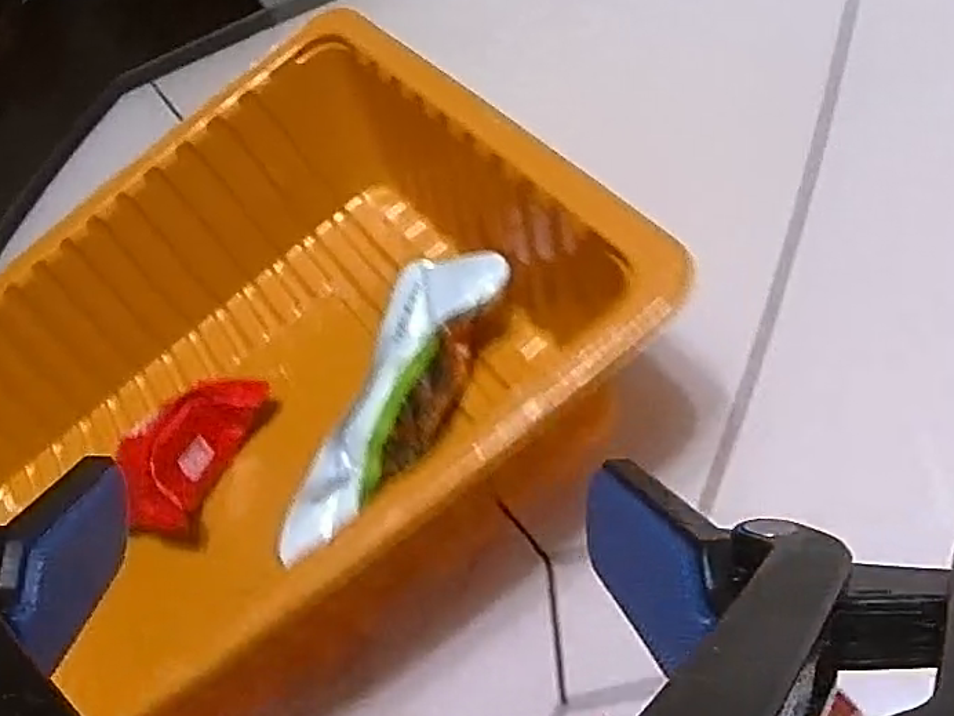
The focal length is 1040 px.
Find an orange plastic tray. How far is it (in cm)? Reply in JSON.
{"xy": [582, 188], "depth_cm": 28.1}
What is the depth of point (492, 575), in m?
0.293
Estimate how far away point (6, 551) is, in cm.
10.2
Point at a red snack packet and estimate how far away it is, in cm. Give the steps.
Location: (196, 450)
Opposite edges: (145, 423), (222, 471)
Span in pixels = √((222 − 145)² + (471 − 423)²) = 91 px
Real span ≈ 3.2 cm
Distance = focal length × real span ÷ span in pixels = 1040 × 3.2 ÷ 91 = 36.6 cm
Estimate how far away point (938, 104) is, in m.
0.319
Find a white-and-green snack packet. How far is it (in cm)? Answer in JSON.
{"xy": [403, 381], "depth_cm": 31.7}
